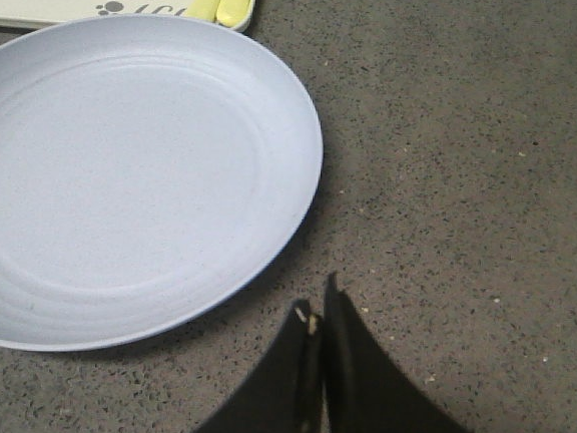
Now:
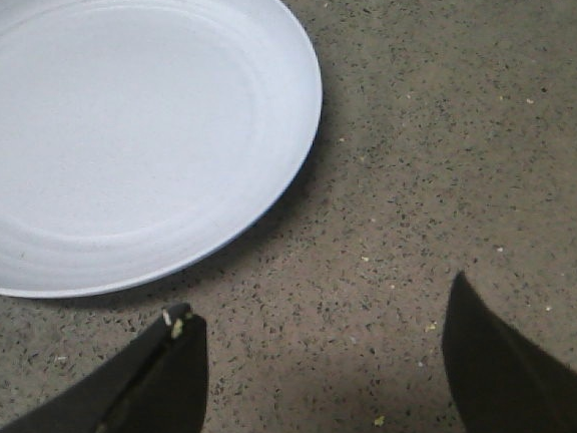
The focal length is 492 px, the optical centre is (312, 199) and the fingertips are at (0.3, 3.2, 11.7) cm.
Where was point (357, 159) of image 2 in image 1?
[356, 211]
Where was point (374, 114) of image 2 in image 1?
[372, 167]
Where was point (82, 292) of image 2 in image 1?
[90, 345]
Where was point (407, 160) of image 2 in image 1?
[404, 212]
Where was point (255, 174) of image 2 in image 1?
[258, 227]
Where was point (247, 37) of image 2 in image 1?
[251, 94]
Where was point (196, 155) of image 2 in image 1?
[202, 208]
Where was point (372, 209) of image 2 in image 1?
[371, 260]
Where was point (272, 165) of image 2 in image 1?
[275, 218]
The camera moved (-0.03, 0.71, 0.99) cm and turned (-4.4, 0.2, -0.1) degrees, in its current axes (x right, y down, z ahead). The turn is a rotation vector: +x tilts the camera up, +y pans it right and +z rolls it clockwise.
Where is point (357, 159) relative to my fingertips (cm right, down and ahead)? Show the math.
In image 1: (356, 211)
Lens distortion: small
Without the rotation = (356, 211) rotated by (4.4, -0.2, 0.1) degrees = (354, 173)
Disparity in y = 173 - 159 = 14 px
Pixels from centre = 173 - 199 = -26 px
Depth = (focal length × move down - pixels from centre × move ahead) / disparity = (492 × 0.71 - (-26) × 0.99) / 14 = (349.32 - (-25.74)) / 14 = 375.06 / 14 = 26.8 cm
Right of the camera = (x - centre x) × depth / focal length = (357 - 312) × 26.8 / 492 = 2.5 cm
Down from the camera = (y - centre y) × depth / focal length = (159 - 199) × 26.8 / 492 = -2.2 cm
From the fingertips = (right, down, depth) - fingertips = (2.5, -2.2, 26.8) - (0.3, 3.2, 11.7) = (2.2, -5.4, 15.1) cm
Between the fingers? no
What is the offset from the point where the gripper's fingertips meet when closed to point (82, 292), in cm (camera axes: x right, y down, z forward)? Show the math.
In image 1: (90, 345)
Lens distortion: small
Without the rotation = (90, 345) rotated by (4.4, -0.2, 0.1) degrees = (92, 305)
Disparity in y = 305 - 292 = 13 px
Pixels from centre = 305 - 199 = 106 px
Depth = (focal length × move down - pixels from centre × move ahead) / disparity = (492 × 0.71 - 106 × 0.99) / 13 = (349.32 - 104.94) / 13 = 244.38 / 13 = 18.8 cm
Right of the camera = (x - centre x) × depth / focal length = (82 - 312) × 18.8 / 492 = -8.8 cm
Down from the camera = (y - centre y) × depth / focal length = (292 - 199) × 18.8 / 492 = 3.6 cm
From the fingertips = (right, down, depth) - fingertips = (-8.8, 3.6, 18.8) - (0.3, 3.2, 11.7) = (-9.1, 0.4, 7.1) cm
Between the fingers? no
